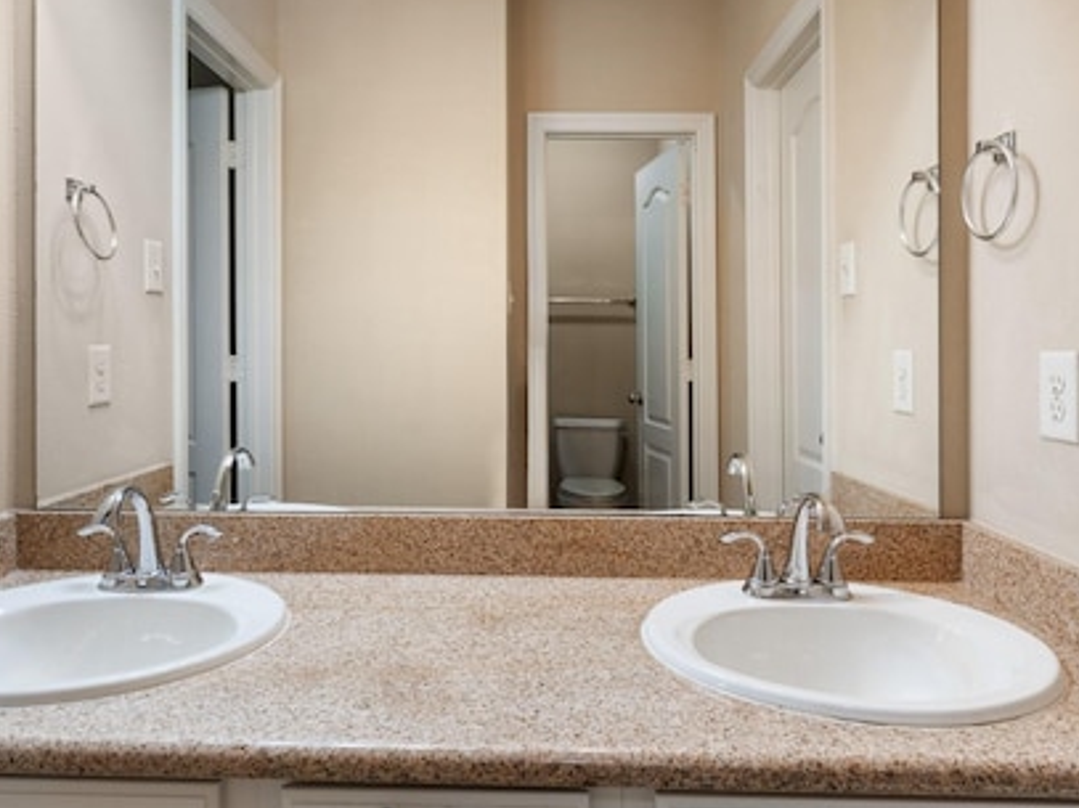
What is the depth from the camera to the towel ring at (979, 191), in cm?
115.8
